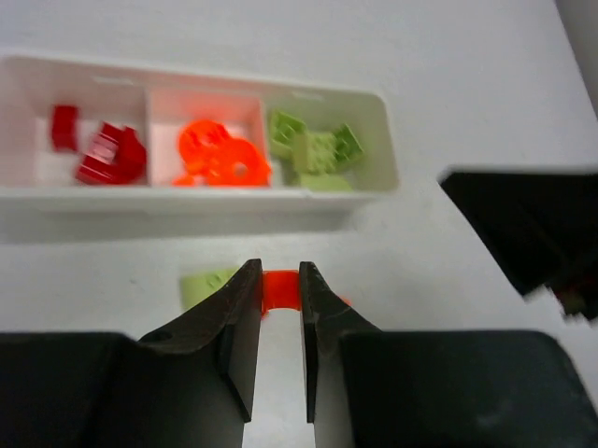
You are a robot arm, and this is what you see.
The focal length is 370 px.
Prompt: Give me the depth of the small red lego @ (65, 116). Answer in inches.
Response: 10 inches.

